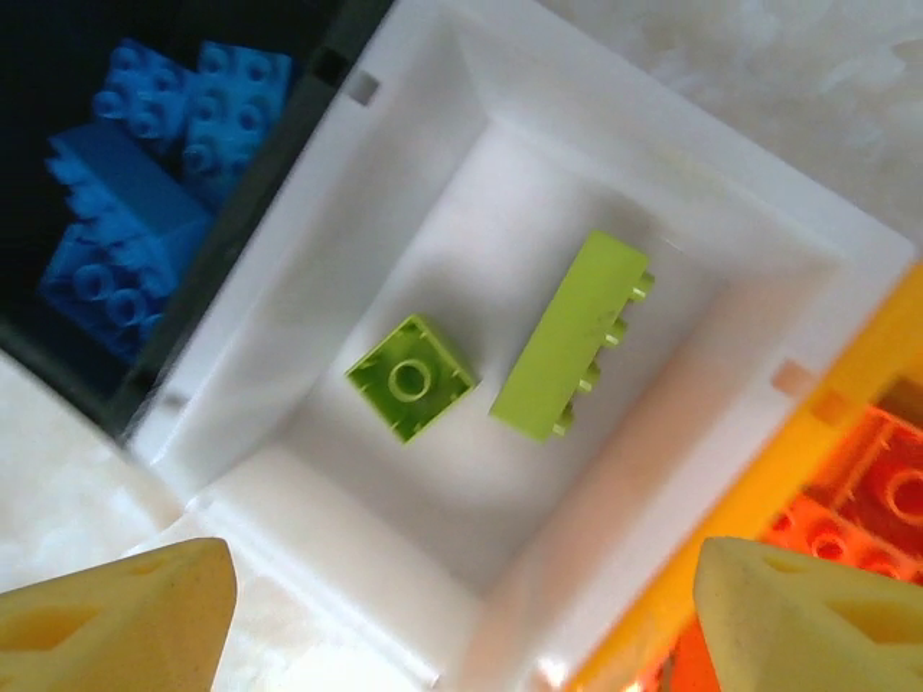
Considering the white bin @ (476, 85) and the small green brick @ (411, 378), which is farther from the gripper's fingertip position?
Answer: The white bin.
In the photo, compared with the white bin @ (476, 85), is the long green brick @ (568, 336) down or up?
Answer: Down.
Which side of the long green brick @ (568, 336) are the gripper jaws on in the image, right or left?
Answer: Left.
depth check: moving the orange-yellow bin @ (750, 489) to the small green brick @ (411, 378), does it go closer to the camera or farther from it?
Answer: Farther.
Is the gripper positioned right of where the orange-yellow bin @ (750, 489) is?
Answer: Nope.
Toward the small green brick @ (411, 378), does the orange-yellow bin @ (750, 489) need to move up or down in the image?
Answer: Up.
